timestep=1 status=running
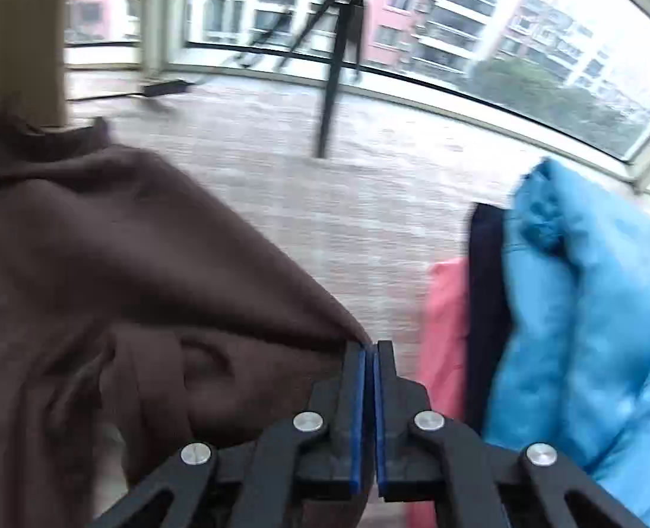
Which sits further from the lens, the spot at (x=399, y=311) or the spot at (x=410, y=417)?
the spot at (x=399, y=311)

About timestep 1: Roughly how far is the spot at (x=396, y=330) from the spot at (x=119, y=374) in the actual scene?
roughly 17.4 cm

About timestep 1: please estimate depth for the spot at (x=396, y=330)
roughly 24.1 cm

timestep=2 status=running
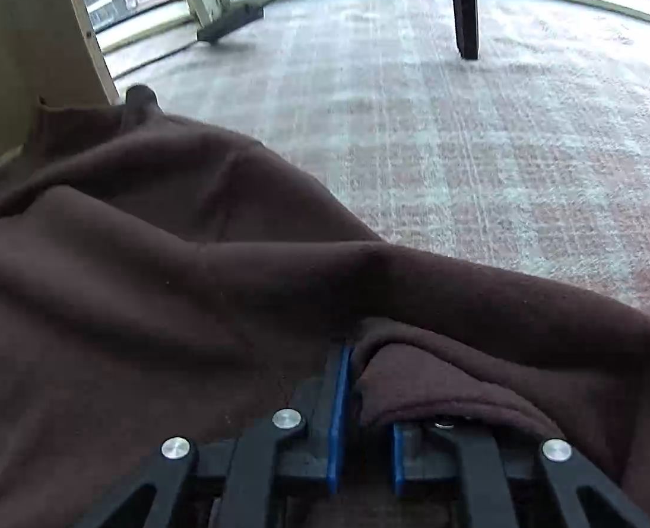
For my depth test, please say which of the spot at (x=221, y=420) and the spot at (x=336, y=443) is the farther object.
the spot at (x=221, y=420)

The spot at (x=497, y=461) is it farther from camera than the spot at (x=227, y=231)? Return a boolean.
false

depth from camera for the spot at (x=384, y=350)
roughly 10.9 cm

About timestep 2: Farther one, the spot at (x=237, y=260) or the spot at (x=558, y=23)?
the spot at (x=558, y=23)

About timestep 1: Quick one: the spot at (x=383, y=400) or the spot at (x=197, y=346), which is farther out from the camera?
the spot at (x=197, y=346)

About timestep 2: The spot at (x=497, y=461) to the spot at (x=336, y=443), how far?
roughly 3.4 cm

